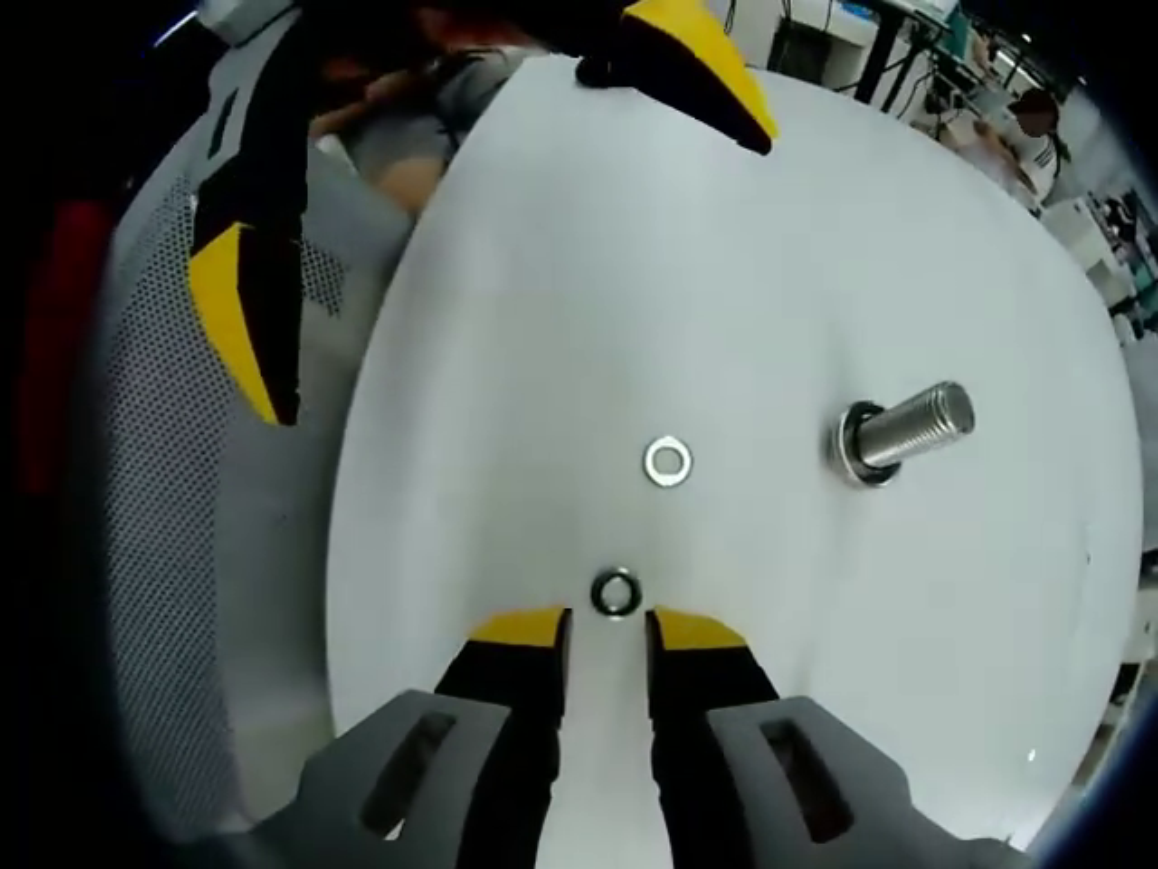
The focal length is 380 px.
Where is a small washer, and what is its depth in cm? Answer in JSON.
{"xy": [661, 478], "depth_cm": 14.4}
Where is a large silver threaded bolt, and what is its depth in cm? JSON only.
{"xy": [874, 439], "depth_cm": 11.2}
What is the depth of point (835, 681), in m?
0.12
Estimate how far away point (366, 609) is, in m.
0.14
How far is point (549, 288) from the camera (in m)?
0.17
